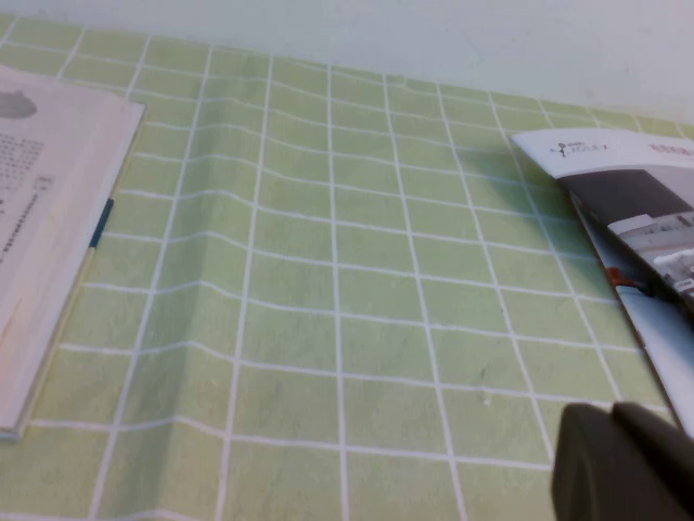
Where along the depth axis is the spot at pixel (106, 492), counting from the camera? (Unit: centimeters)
25.8 cm
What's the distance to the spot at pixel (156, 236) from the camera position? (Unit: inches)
14.5 in
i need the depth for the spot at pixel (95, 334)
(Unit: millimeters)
311 mm
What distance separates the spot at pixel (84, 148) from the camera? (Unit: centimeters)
40.5 cm
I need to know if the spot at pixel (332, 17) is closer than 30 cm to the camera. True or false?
false
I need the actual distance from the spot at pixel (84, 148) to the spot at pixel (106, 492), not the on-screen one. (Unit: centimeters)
22.8 cm
